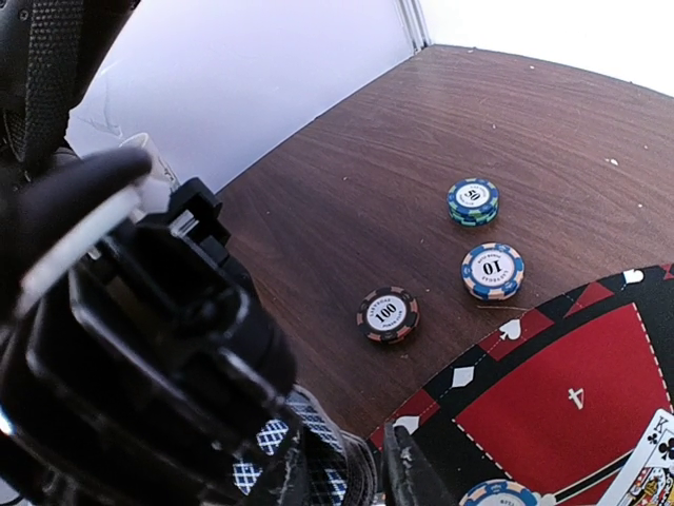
From the camera, how far is the spot at (503, 200)? A rough figure will do.
Answer: The camera is separated from the spot at (503, 200) by 26 centimeters.
Hey, which is nearer the camera, the spot at (520, 188) or the spot at (613, 281)?
Answer: Of the spot at (613, 281) and the spot at (520, 188), the one nearer the lens is the spot at (613, 281).
Give me the depth of the spot at (533, 252). A rough figure will do.
Answer: The spot at (533, 252) appears at a camera distance of 23 centimeters.
Depth estimate for the spot at (299, 316), please. A rough figure will do.
Answer: Looking through the camera, the spot at (299, 316) is about 26 centimeters away.
is the spot at (618, 396) further away than 6 centimeters from cam
Answer: yes
Camera-to-spot at (497, 272) range? A rough figure will do.
Answer: Looking through the camera, the spot at (497, 272) is about 21 centimeters away.
